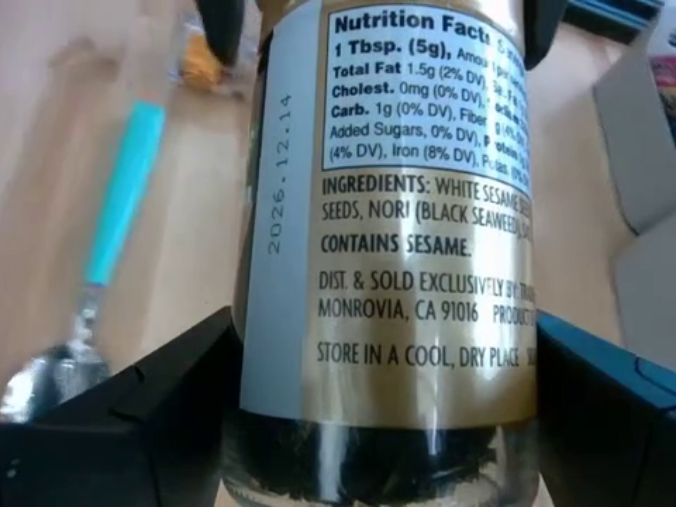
Please report the distance between the lens and the spot at 41,75. A rough figure will do. Spell it out.
Answer:
ten inches
From where this photo was taken, how far away is the spot at 461,292? A rough figure will do. Spell it out.
Answer:
three inches
Work out how far the spot at 375,435 is from the spot at 611,182. A rough figure will do. Spell it out.
Answer:
sixteen inches
Depth of the spot at 506,461 from the viewer? A rough figure will do. Spell it out.
Answer:
three inches
Distance of the spot at 473,293 from the lens? A rough figure will do. Spell it out.
Answer:
three inches
